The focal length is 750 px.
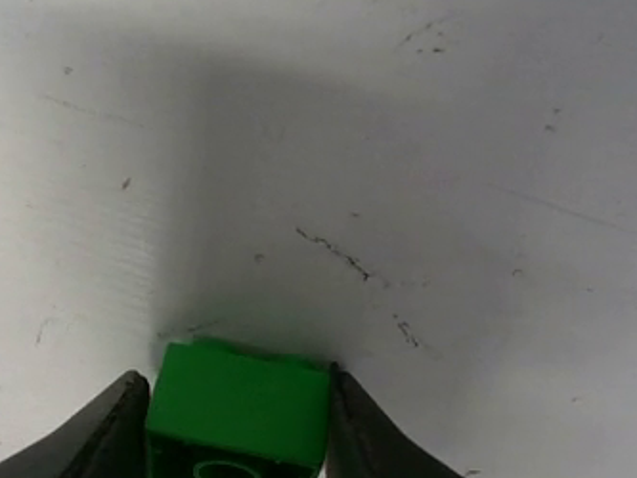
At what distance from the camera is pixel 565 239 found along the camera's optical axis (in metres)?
0.112

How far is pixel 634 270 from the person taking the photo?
115 mm

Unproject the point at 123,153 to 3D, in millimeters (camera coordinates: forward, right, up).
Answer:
(111, -29, 13)

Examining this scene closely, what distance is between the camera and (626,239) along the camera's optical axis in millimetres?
111

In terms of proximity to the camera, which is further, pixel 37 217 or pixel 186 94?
pixel 37 217

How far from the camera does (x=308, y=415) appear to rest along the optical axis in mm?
134

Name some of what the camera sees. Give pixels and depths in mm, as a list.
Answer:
- green brick [238, 454]: 131 mm

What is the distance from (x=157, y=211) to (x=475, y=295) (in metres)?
0.053

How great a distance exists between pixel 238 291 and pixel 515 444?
7.0 cm

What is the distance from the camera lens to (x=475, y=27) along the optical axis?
90 mm

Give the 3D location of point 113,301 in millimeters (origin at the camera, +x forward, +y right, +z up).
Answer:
(138, -39, -12)

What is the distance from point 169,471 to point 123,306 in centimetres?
3.2

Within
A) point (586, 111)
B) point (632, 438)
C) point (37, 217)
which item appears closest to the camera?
point (586, 111)

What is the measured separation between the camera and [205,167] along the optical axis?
0.364 ft

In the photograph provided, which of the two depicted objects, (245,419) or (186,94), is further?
(245,419)

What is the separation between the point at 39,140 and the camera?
11.1 centimetres

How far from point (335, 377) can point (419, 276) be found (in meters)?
0.027

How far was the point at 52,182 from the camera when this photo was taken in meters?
0.117
